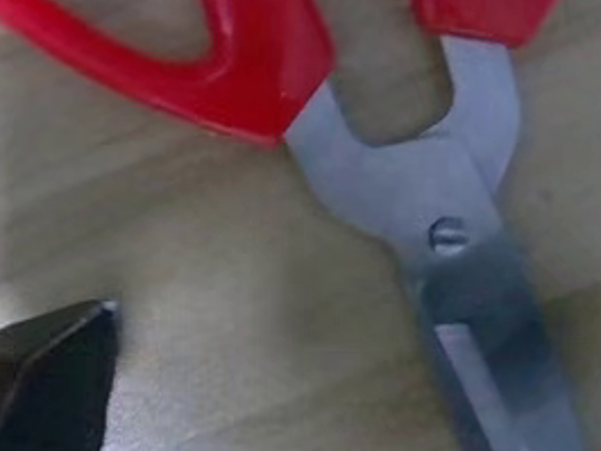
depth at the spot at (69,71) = 10.2 centimeters
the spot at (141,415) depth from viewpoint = 10.9 centimeters
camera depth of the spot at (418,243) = 10.6 centimeters
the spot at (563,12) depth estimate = 10.7 centimeters
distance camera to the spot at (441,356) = 10.7 centimeters
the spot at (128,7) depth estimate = 10.1 centimeters
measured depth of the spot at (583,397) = 11.5 centimeters
